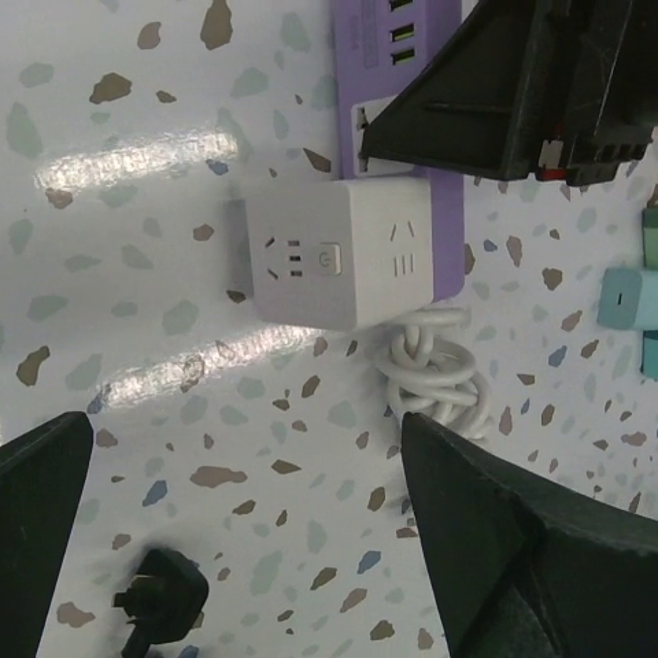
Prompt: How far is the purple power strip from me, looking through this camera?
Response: 9.5 in or so.

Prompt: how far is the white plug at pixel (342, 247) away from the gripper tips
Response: Distance is 3.4 in.

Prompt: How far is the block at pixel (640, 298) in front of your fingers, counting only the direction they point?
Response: Close to 6.7 in.

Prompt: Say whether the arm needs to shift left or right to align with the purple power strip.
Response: Right!

